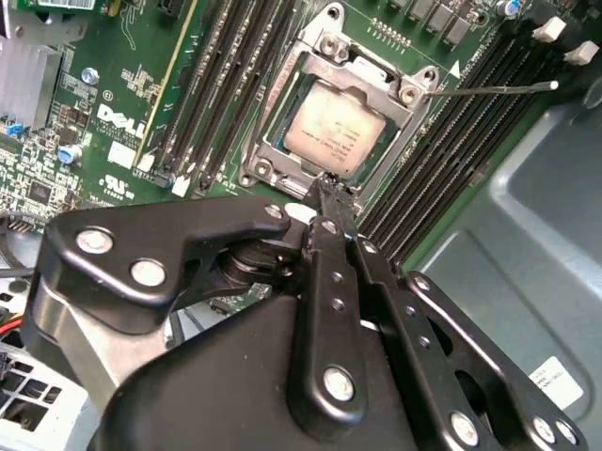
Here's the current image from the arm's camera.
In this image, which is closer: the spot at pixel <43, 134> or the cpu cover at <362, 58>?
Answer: The cpu cover at <362, 58>.
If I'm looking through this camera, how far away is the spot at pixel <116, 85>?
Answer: 18.8 cm.
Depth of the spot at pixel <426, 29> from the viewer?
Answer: 17.5 cm.
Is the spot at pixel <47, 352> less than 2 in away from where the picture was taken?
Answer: Nope.
